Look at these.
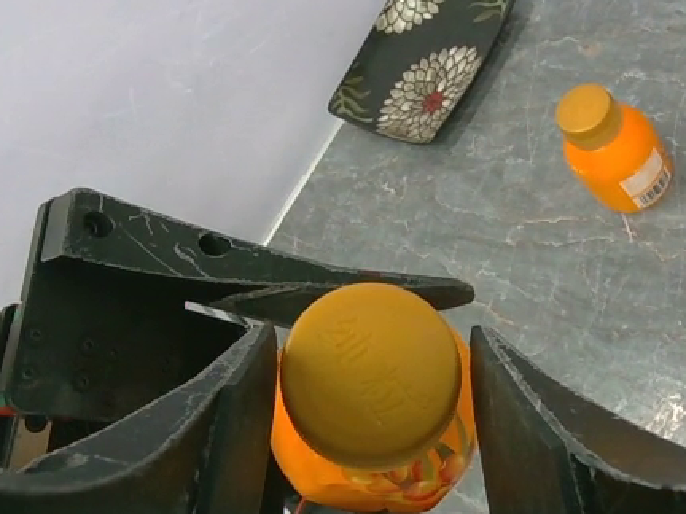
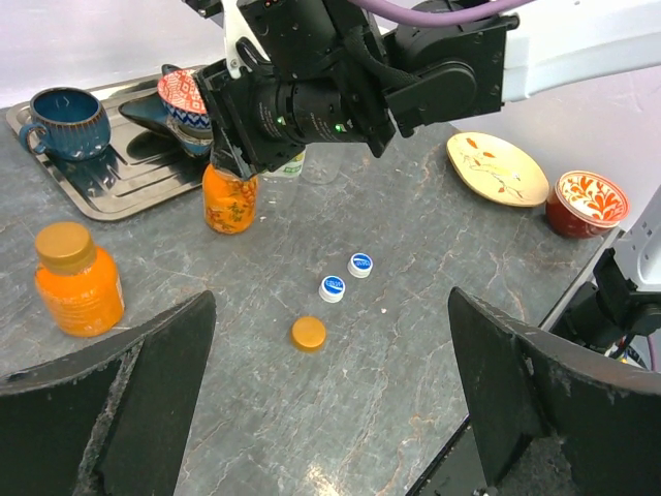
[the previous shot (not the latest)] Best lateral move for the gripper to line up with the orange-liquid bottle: right.
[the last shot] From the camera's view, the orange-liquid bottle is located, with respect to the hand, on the left.
